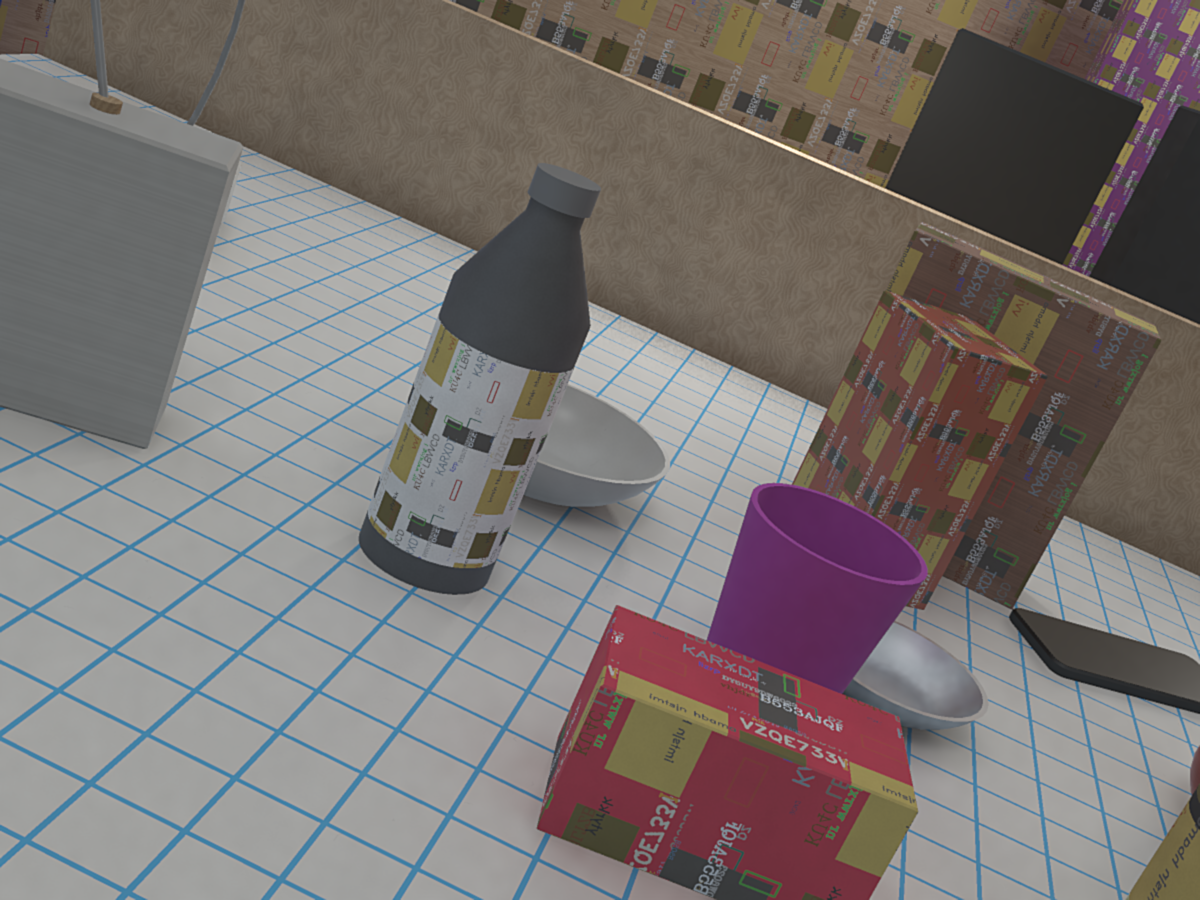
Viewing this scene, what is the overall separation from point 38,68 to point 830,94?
7.981ft

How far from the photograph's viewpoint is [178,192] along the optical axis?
643 millimetres

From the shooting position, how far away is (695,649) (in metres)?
0.568

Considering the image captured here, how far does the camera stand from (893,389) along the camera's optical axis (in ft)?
2.783

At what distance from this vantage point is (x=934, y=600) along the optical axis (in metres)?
0.909

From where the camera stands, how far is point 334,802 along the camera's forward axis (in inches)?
20.01

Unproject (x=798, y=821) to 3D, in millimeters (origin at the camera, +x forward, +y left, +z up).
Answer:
(526, -73, -136)

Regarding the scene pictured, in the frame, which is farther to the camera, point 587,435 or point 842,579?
point 587,435

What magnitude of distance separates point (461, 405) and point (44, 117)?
0.219 meters

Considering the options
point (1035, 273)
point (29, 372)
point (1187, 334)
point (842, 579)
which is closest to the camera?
point (842, 579)

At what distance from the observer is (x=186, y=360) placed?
0.806 m

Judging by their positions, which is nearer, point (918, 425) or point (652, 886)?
point (652, 886)

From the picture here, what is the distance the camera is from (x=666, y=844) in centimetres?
53.4

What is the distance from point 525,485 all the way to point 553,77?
64.0cm

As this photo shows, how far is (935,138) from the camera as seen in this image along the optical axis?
191.8cm

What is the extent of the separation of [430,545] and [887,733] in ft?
0.738

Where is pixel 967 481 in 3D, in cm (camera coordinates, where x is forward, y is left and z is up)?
(84.9, -21.7, -1.9)
